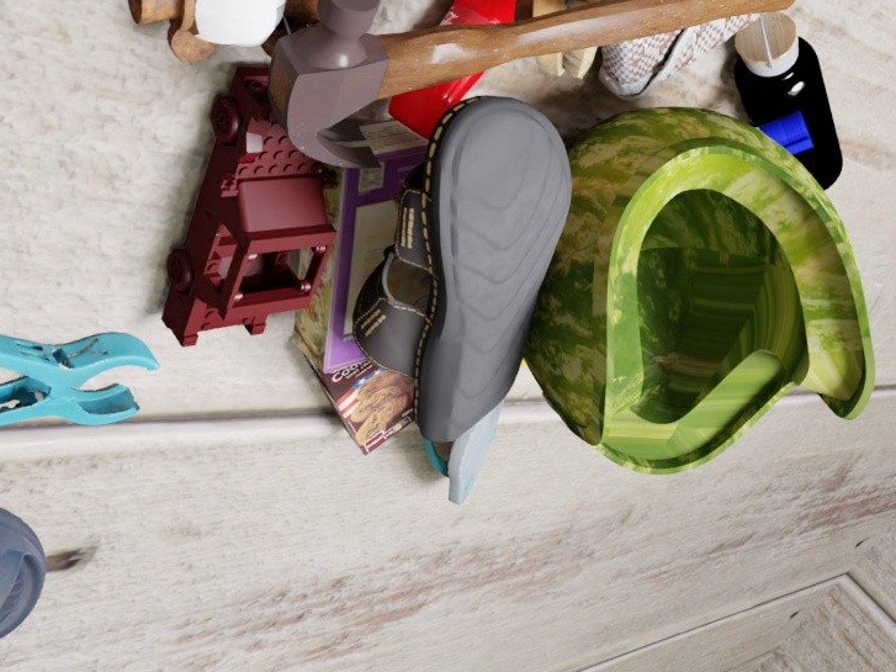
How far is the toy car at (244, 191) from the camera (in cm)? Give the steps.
Edge pixels: (265, 66), (183, 346)
Real span parallel to the image plane ~ 15.9 cm
Span in the image = sqrt((265 - 183)**2 + (346 - 66)**2) = 292 px
Focal length ~ 1130 px
Distance = focal length * real span / span in the image = 1130 * 15.9 / 292 = 61.5 cm
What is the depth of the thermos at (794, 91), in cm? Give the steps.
Edge pixels: (776, 13), (823, 188)
Real span parallel to the image plane ~ 14.1 cm
Span in the image = sqrt((823 - 776)**2 + (188 - 13)**2) = 181 px
Distance = focal length * real span / span in the image = 1130 * 14.1 / 181 = 88.0 cm
